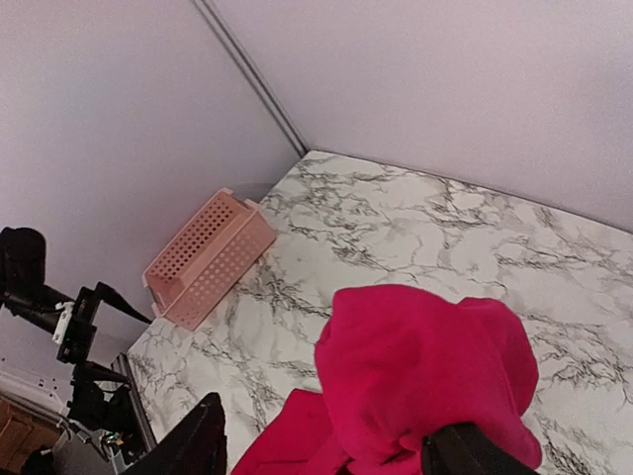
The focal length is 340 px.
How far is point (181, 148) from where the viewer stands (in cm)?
70.8

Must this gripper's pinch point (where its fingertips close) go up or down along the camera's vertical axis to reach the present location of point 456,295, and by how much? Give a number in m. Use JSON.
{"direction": "down", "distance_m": 0.027}

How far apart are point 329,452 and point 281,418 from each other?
0.097 meters

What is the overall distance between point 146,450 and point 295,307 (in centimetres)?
41.9

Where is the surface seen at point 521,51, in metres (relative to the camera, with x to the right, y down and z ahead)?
(0.223, -0.201, 0.285)

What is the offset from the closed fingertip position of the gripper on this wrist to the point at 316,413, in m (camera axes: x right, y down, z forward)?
(-0.003, 0.182, 0.314)

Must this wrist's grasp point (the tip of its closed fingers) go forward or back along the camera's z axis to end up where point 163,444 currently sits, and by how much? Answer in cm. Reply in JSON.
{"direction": "back", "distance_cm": 3.1}

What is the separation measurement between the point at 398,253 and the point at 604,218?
12.75 inches

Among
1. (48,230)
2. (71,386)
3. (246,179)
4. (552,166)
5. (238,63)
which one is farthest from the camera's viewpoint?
(246,179)

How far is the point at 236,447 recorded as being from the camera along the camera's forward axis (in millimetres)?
421

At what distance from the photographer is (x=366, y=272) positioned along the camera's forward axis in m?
0.524

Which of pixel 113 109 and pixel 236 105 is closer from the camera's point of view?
pixel 113 109

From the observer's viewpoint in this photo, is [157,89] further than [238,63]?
No

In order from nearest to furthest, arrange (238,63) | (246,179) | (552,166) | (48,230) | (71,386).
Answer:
(552,166)
(71,386)
(48,230)
(238,63)
(246,179)

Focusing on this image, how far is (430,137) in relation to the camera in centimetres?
52.0

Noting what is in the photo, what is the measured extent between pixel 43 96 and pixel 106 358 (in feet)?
2.144

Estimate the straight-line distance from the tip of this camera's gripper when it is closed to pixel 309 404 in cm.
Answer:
37.2

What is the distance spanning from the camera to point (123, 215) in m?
0.667

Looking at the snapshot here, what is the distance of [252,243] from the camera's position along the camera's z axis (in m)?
0.654

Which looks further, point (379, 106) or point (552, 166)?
point (379, 106)

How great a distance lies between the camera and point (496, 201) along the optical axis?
1.575ft

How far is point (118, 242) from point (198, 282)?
0.826ft

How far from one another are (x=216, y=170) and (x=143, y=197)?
185 mm

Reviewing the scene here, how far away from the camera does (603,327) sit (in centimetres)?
28.5

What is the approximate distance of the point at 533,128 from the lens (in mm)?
353

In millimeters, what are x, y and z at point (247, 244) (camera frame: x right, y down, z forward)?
(-137, 18, 649)

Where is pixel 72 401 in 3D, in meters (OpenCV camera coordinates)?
(-0.456, 0.307, 0.459)
